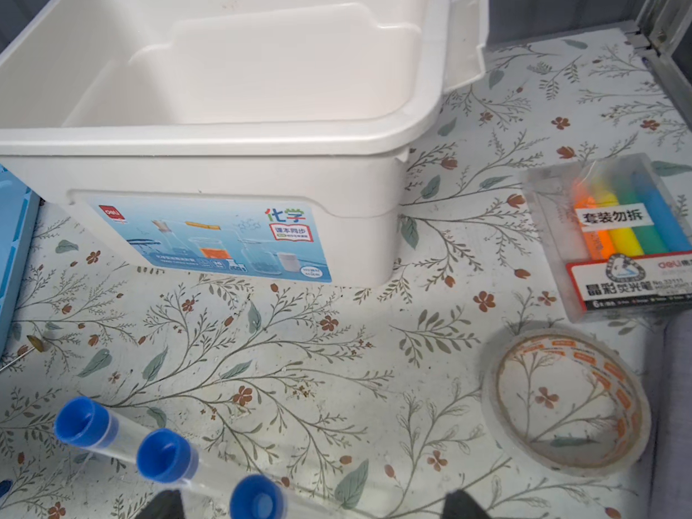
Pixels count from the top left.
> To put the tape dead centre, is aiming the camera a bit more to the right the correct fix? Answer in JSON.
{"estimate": "yes"}
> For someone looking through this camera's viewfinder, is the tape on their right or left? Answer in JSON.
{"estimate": "right"}
